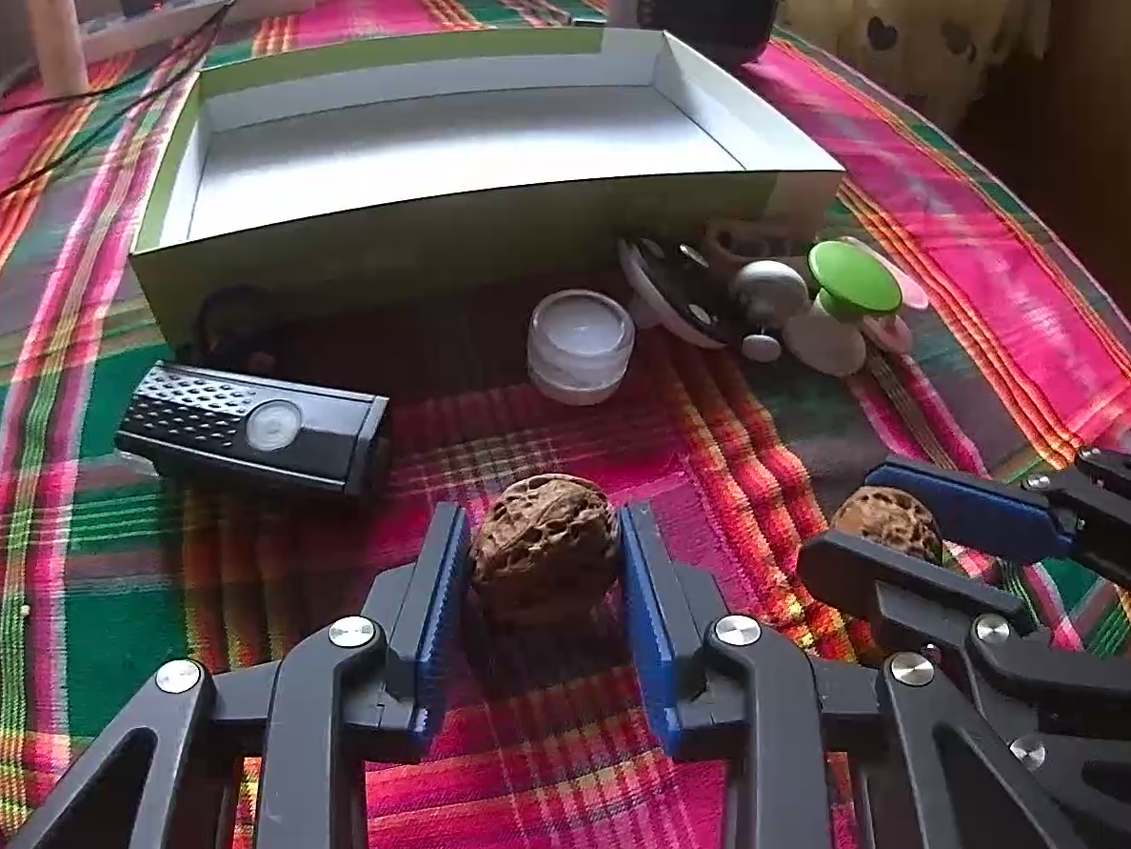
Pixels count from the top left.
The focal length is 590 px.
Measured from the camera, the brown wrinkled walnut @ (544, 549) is 10.3 centimeters away.
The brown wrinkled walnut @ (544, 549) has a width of 2.8 centimeters.
